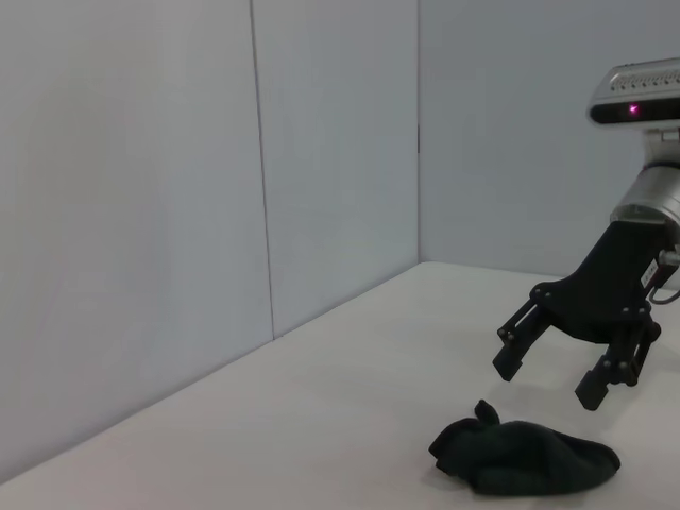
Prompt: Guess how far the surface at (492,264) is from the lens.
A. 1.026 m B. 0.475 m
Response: A

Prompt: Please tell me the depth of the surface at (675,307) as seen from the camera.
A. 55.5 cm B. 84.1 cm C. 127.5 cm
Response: B

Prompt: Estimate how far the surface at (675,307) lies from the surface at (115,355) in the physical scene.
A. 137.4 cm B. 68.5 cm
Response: B

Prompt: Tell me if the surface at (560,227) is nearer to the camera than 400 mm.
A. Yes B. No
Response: B

